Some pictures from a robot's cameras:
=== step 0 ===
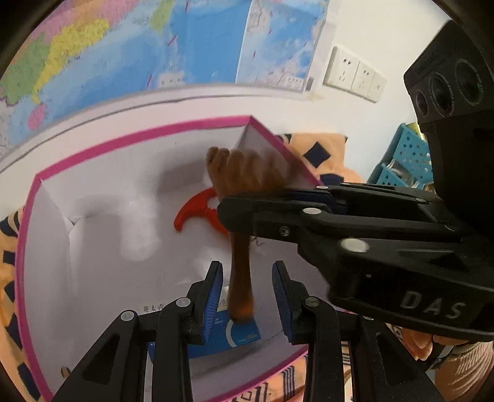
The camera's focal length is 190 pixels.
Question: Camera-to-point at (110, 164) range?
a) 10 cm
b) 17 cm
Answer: b

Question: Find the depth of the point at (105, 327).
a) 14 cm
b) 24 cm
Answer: a

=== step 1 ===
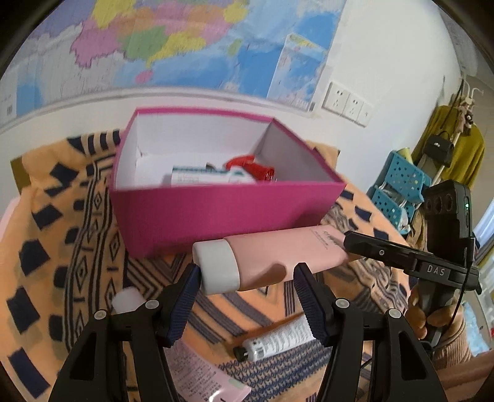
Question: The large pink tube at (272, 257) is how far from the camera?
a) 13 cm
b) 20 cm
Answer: a

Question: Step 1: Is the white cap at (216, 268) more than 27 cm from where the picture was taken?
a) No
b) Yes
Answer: a

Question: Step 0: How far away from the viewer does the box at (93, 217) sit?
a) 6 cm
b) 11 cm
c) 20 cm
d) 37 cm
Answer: c

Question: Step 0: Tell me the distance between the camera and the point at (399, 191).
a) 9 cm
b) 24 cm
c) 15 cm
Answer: a

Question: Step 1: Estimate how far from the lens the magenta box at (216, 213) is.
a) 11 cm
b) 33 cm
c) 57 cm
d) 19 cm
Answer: d

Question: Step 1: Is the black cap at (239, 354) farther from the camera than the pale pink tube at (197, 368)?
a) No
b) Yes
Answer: b

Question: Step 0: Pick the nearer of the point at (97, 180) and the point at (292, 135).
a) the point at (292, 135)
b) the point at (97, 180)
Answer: b

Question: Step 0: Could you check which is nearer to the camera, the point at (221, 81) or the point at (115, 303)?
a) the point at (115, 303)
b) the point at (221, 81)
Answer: a

